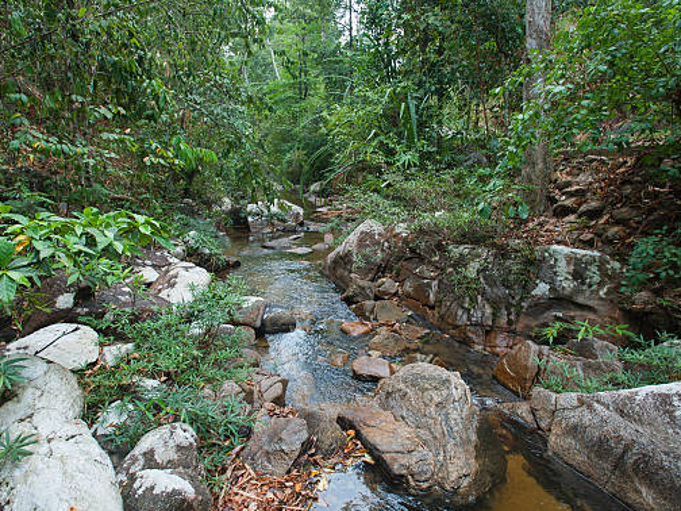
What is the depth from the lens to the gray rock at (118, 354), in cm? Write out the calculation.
Edges: (99, 357), (134, 349)
Physical size across the view ≈ 26.5 cm
Size in pixels = √((134 − 99)² + (357 − 349)²) = 36 px
Focal length ≈ 360 px
Depth = focal length × physical size ÷ size in pixels = 360 × 26.5 ÷ 36 = 265.0 cm
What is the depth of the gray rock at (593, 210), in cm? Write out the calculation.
Edges: (579, 208), (604, 210)
Physical size across the view ≈ 32.9 cm
Size in pixels = √((604 − 579)² + (210 − 208)²) = 25 px
Depth = focal length × physical size ÷ size in pixels = 360 × 32.9 ÷ 25 = 473.8 cm
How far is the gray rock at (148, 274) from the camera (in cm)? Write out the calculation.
Edges: (136, 274), (159, 274)
Physical size across the view ≈ 30.0 cm
Size in pixels = 159 − 136 = 23 px
Depth = focal length × physical size ÷ size in pixels = 360 × 30.0 ÷ 23 = 469.6 cm
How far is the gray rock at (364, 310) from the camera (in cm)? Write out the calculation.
Edges: (350, 308), (374, 308)
Physical size across the view ≈ 37.5 cm
Size in pixels = 374 − 350 = 24 px
Depth = focal length × physical size ÷ size in pixels = 360 × 37.5 ÷ 24 = 562.5 cm
